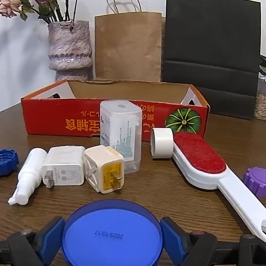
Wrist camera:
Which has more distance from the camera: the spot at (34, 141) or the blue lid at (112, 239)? the spot at (34, 141)
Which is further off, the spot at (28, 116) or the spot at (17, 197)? the spot at (28, 116)
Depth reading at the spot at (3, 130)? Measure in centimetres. 43.8 centimeters
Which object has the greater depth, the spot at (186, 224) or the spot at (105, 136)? the spot at (105, 136)
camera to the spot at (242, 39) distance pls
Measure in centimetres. 51.8 centimeters
